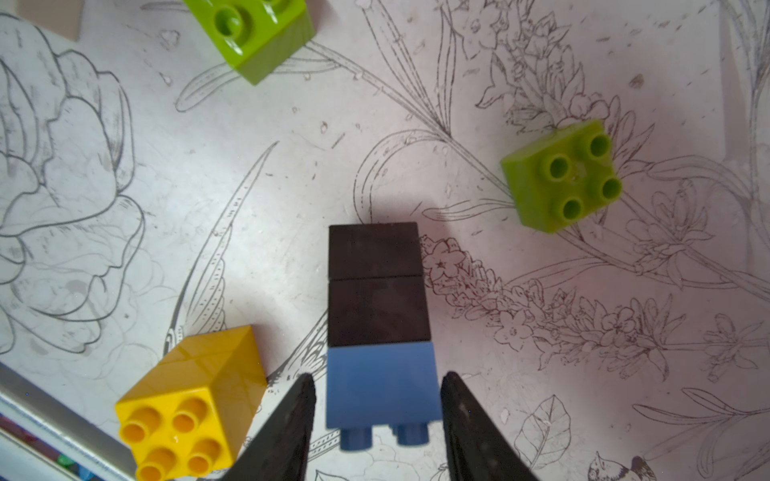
[request] Someone meant to say 'the left one' of the yellow brick seen at (187, 408) and the started giraffe seen at (376, 286), as the camera sees them, but said 'the right one' by mistake. Which did they intend, the yellow brick seen at (187, 408) or the started giraffe seen at (376, 286)?
[reply] The yellow brick
[request] To slide the yellow brick seen at (187, 408) toward the started giraffe seen at (376, 286), which way do I push it, right or left, from the camera's view?
[reply] Right
[request] Measuring distance in pixels from the image's bottom edge, which of the yellow brick seen at (187, 408) or the started giraffe seen at (376, 286) is closer?
[reply] The yellow brick
